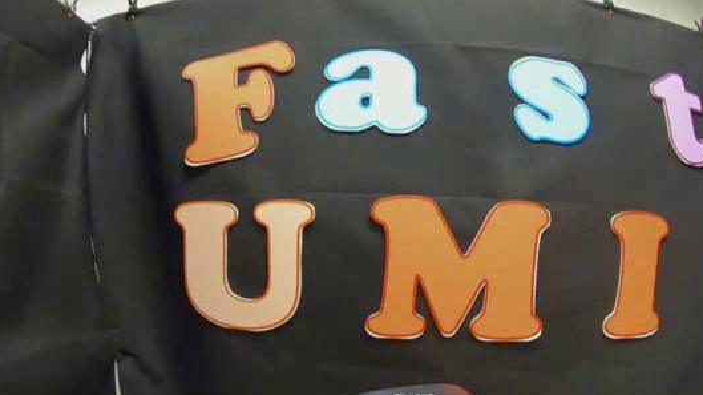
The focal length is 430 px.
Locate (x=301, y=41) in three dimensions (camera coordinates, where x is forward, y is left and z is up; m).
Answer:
(0.959, 0.108, 0.430)

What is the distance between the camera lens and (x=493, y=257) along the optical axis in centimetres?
82.0

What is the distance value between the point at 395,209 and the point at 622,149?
573 millimetres

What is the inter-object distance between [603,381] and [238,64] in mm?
1180

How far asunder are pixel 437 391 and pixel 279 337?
0.582 metres

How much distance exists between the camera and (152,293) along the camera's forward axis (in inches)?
36.84

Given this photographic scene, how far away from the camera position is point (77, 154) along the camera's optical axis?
920 millimetres

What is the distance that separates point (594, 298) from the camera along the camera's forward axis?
0.788m

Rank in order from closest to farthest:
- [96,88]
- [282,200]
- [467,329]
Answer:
[467,329]
[282,200]
[96,88]

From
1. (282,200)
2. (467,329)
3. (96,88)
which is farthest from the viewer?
(96,88)

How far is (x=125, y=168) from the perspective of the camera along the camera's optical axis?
0.957 m

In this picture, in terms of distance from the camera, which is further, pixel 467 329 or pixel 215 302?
pixel 215 302

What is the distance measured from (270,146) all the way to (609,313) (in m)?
0.851

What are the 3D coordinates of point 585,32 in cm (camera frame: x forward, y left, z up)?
(91.4, -61.3, 51.4)

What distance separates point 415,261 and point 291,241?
25.9 centimetres

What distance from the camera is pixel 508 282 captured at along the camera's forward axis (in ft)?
2.653

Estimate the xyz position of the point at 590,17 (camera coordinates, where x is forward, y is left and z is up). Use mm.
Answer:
(925, -652, 580)

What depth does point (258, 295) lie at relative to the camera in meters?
0.873

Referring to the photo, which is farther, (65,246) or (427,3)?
(427,3)

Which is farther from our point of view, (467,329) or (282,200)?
(282,200)

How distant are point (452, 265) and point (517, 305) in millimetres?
168

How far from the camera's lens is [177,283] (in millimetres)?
941

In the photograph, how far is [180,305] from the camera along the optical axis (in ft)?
3.081
